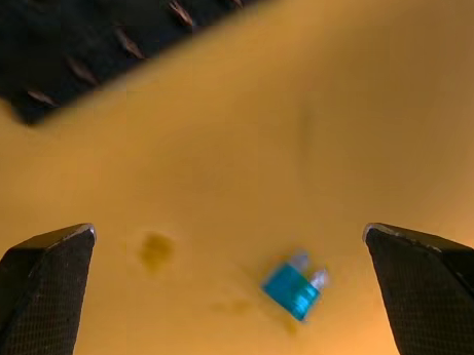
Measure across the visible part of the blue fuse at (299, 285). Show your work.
Real span: about 1.8 cm
Opposite edges: (278, 267), (317, 300)
Apparent span = sqrt((317 - 278)^2 + (300 - 267)^2) = 51 px
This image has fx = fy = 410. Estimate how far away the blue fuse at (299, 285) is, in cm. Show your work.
Depth = focal length * real span / apparent span = 410 * 1.8 / 51 = 14.5 cm
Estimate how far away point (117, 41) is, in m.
0.12
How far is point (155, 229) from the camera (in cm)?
12.9
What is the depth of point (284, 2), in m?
0.13
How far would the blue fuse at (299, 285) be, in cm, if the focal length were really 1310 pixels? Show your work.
Depth = focal length * real span / apparent span = 1310 * 1.8 / 51 = 46.2 cm
